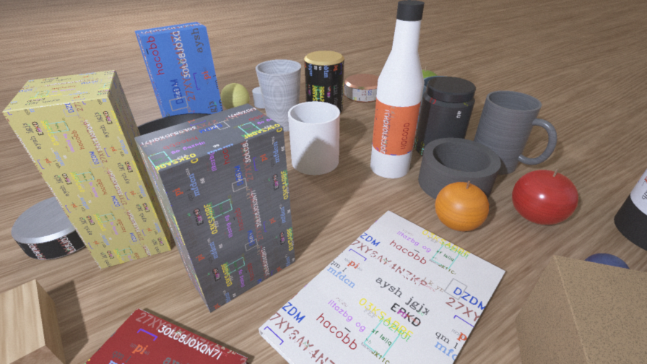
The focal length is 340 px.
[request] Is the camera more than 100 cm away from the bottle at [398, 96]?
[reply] no
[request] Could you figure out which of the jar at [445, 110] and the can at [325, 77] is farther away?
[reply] can
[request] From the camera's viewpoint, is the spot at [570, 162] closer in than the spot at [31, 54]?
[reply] yes
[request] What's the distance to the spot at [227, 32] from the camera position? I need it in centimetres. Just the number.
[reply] 120.4
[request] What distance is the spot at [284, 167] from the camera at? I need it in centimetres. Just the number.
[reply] 30.7
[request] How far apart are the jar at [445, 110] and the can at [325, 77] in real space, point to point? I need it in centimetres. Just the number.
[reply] 23.0
